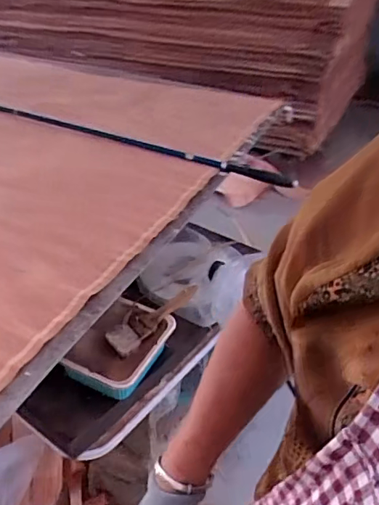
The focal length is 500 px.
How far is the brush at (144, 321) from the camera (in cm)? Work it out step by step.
Opposite edges: (117, 354), (193, 285)
Physical size parallel to the image plane ≈ 17.7 cm
Size in pixels = √((193 - 117)² + (354 - 285)²) = 103 px
Distance = focal length × physical size / size in pixels = 500 × 17.7 / 103 = 85.9 cm
